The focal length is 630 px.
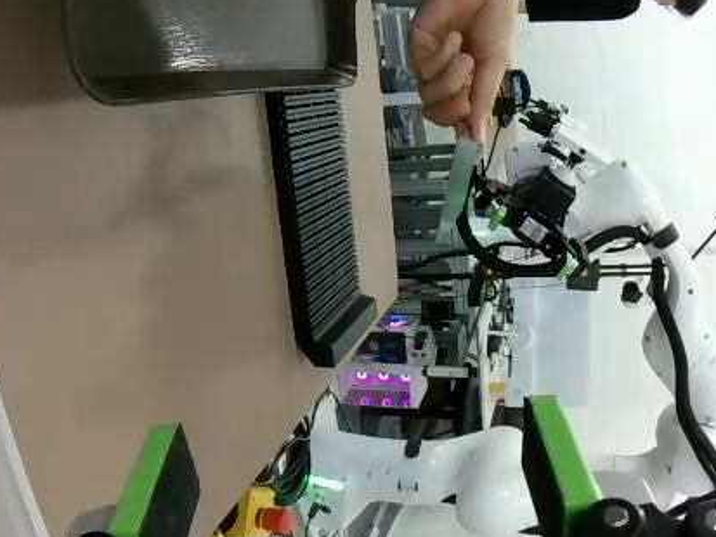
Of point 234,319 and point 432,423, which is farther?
point 432,423

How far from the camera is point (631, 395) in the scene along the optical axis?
15.323 ft

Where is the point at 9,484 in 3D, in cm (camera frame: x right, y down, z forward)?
(-16.3, 10.3, 25.2)

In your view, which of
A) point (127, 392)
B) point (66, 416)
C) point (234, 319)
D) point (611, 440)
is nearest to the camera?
point (66, 416)

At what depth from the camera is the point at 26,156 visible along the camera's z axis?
37.4 cm

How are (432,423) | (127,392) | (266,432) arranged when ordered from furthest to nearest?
(432,423), (266,432), (127,392)

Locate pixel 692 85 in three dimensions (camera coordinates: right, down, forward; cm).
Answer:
(233.7, -125.0, 382.4)

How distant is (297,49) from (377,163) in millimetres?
487

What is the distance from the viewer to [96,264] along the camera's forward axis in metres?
0.441

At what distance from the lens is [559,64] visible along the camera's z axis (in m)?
4.118

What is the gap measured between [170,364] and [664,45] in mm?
4312

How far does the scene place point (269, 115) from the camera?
693 mm

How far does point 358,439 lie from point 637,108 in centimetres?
383.0

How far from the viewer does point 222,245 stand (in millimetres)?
612

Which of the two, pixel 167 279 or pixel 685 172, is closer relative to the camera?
pixel 167 279

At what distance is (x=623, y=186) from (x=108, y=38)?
27.83 inches

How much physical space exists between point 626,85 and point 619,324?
1773 millimetres

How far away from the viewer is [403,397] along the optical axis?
3.059m

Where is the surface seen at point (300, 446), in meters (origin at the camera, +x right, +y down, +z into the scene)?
(-0.096, 0.302, 1.038)

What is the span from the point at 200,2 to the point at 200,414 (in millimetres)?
368

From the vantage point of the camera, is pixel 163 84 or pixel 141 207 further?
pixel 141 207

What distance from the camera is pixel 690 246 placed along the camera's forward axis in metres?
4.193

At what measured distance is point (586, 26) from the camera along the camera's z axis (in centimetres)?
395.4
